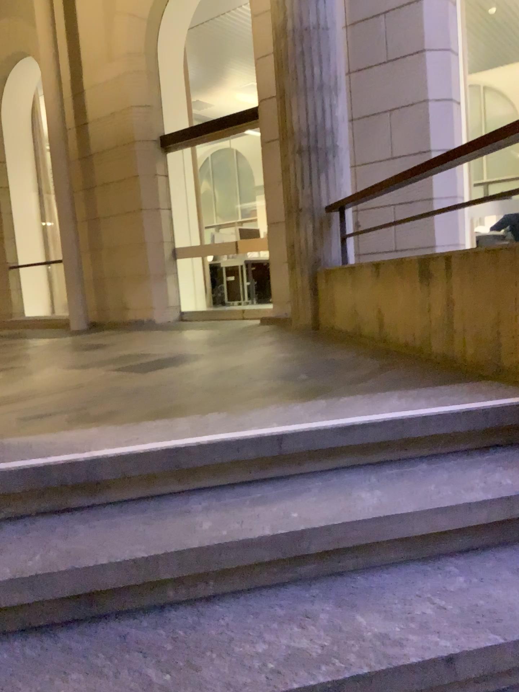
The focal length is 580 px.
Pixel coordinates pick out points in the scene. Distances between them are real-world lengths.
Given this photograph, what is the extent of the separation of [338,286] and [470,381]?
1.79 meters

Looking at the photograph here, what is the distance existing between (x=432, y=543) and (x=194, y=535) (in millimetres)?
640

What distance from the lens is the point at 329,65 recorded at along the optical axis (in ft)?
14.1

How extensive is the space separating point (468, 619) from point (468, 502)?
332 millimetres

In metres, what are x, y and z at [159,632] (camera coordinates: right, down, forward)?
(-0.22, 0.65, 1.27)

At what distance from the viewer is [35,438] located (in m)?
1.78

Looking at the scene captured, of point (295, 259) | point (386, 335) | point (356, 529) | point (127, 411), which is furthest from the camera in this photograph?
point (295, 259)

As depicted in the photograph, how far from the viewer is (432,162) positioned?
102 inches

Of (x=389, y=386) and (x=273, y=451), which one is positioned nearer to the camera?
(x=273, y=451)

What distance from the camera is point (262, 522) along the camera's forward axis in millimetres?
1454

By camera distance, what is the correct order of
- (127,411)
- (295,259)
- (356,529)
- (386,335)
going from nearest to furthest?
(356,529) < (127,411) < (386,335) < (295,259)

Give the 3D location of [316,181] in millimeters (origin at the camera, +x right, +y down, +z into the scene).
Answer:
(436, -1183, 4332)

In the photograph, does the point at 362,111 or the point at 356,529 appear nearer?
the point at 356,529

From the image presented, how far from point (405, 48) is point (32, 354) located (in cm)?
377

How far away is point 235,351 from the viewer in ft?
11.6

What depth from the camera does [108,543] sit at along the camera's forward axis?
4.59 feet

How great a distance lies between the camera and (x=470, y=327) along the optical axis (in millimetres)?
2404

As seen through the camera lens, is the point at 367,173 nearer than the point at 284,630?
No

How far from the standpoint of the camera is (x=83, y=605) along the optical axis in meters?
1.37

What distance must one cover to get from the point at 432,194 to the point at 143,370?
9.81ft

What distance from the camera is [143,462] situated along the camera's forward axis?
1.65 m

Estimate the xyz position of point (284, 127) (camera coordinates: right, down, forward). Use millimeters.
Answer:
(200, -1658, 4520)

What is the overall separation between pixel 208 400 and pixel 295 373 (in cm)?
60
